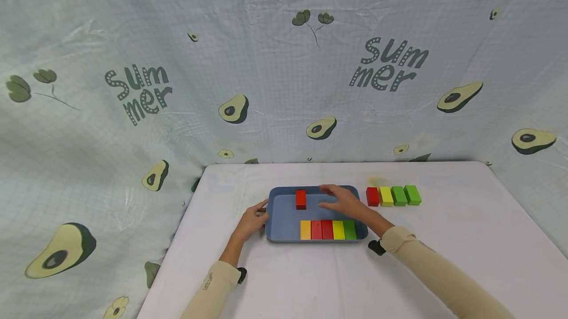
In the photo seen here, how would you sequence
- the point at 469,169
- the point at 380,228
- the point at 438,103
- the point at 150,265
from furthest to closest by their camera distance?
the point at 469,169, the point at 438,103, the point at 150,265, the point at 380,228

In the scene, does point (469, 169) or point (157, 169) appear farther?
point (469, 169)

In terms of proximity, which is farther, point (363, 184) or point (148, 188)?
point (363, 184)

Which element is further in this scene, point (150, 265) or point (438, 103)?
point (438, 103)

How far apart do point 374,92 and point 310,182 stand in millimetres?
362

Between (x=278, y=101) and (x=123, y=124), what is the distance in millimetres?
369

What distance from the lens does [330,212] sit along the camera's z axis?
61.8cm

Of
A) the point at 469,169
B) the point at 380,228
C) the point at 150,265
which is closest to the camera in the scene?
the point at 380,228

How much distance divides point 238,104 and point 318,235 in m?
0.46

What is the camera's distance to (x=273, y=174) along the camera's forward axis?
2.514 feet

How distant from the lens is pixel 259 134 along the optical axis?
684 mm

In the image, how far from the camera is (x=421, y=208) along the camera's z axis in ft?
2.02

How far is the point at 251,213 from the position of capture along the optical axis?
56.2 cm

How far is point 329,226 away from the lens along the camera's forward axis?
1.929 ft

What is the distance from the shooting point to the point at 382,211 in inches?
24.94

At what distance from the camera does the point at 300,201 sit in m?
0.64

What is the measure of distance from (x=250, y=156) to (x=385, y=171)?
480mm

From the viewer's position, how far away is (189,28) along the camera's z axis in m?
0.44

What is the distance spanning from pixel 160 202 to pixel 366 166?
2.178 feet

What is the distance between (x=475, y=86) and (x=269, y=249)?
71.1cm

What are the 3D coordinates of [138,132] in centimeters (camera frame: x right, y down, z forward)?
(-33.4, -6.8, 48.0)

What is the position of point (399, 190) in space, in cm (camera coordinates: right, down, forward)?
(34.4, 10.2, 64.5)

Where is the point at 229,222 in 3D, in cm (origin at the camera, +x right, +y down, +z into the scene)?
(-16.9, 20.7, 62.9)
